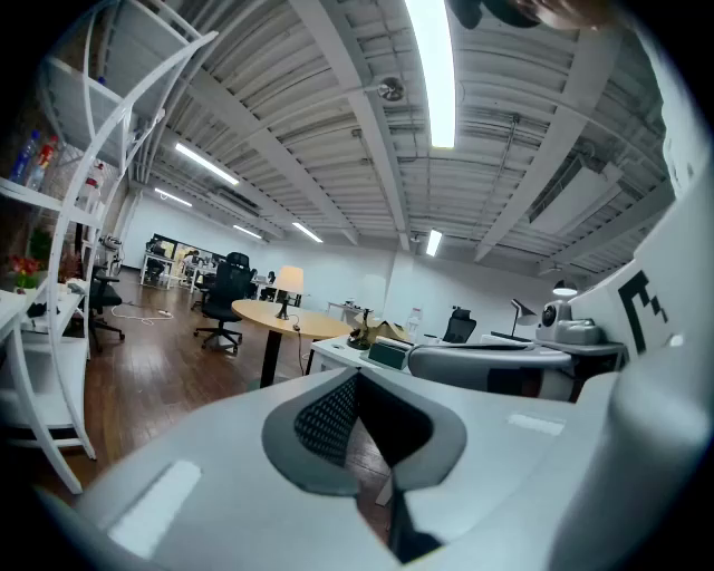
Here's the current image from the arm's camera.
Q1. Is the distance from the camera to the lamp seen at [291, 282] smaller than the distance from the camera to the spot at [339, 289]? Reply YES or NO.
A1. YES

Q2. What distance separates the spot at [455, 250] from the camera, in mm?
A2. I'd say 4148 mm.

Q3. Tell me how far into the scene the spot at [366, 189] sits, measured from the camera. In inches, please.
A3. Somewhere near 113.3 in.

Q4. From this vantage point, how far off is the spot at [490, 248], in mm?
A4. I'd say 3035 mm.

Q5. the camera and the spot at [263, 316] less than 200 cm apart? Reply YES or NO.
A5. YES

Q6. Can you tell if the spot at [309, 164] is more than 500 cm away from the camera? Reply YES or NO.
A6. NO

